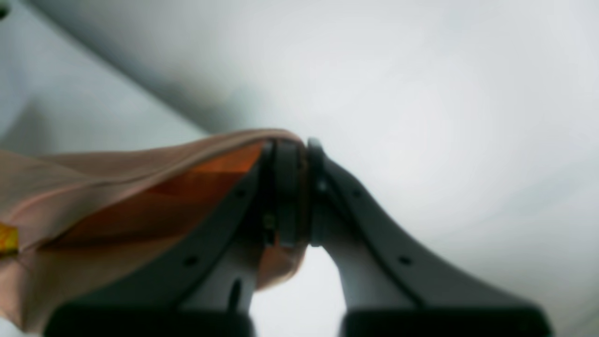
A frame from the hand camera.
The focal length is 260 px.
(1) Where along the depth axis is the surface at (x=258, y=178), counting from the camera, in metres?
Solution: The depth is 0.093 metres.
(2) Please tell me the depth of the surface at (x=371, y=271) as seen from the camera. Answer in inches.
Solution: Roughly 2.5 inches.
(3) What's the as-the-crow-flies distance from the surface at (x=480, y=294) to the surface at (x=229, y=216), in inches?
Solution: approx 2.4 inches
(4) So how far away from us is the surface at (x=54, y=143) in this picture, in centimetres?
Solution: Depth: 41.8 centimetres.
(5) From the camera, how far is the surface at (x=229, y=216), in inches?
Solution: 2.9 inches.
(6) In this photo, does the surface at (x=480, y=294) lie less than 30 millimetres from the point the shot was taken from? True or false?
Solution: false
